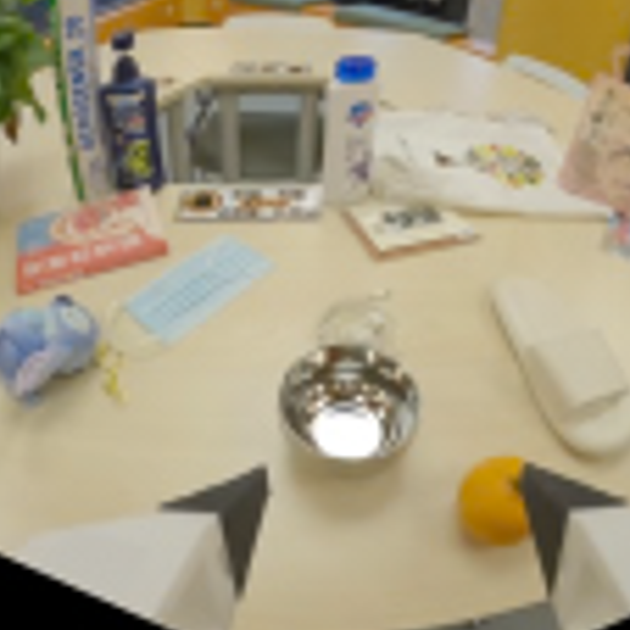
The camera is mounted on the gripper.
> Let me know whether the point at 64,471 is farther from the camera than 70 cm.
No.
> Can the camera see the shiny metal bowl right now?
Yes.
> Locate the light blue face mask with one point.
197,287
> Estimate the camera's range to the orange ball. Report lengths in cm. No need to be exact. Reply in plain English.
Measured from the camera, the orange ball is 32 cm away.
> Where in the image do you see a dark bottle, and how far from the camera (in cm)?
131,119, 60 cm
> I need to know which is nearer the camera, the point at 253,465 or the point at 164,303. Reply in plain English.
Comparing the point at 253,465 with the point at 164,303, the nearer to the camera is the point at 253,465.
